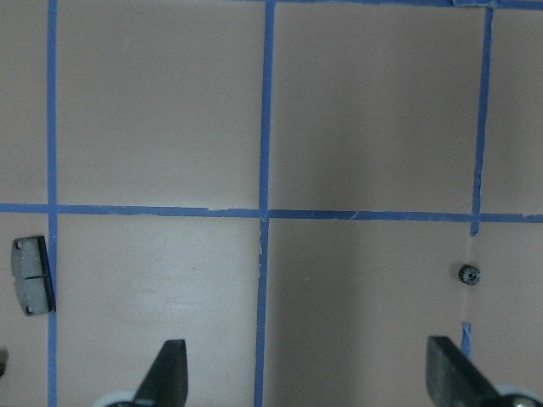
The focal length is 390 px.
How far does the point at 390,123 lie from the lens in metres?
0.45

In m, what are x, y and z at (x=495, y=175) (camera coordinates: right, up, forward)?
(0.253, 0.034, 0.449)

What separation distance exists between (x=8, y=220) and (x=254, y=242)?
0.28 meters

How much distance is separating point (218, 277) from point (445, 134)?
0.31m

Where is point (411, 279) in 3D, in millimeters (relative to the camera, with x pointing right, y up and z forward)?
(159, -86, 457)

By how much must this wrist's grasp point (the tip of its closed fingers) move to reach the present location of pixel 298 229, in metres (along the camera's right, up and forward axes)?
(0.016, 0.030, 0.291)

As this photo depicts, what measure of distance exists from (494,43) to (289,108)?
24.0 centimetres

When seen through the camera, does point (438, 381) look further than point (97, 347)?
No

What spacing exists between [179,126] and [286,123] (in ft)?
0.40

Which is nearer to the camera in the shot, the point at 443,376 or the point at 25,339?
the point at 443,376

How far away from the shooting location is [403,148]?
1.465 ft

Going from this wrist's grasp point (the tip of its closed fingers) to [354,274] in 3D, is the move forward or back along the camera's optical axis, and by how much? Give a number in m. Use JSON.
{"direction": "forward", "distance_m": 0.296}

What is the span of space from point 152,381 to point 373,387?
0.41 m

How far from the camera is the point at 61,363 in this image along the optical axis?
1.508ft

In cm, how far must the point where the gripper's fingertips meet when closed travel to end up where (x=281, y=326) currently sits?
31.1

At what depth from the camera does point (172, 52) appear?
437mm

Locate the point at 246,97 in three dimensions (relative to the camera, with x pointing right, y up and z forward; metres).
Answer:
(-0.031, 0.121, 0.441)

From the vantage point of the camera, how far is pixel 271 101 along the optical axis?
442mm

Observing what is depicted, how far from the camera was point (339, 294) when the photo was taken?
45.7 cm

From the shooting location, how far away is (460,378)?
119 mm

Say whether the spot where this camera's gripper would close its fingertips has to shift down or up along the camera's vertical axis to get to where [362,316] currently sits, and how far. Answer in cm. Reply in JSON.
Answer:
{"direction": "down", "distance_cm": 7.3}

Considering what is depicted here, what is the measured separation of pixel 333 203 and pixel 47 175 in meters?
0.33

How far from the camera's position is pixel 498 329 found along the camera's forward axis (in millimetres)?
462

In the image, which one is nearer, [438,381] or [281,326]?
[438,381]

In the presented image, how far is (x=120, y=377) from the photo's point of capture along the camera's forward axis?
46.2cm
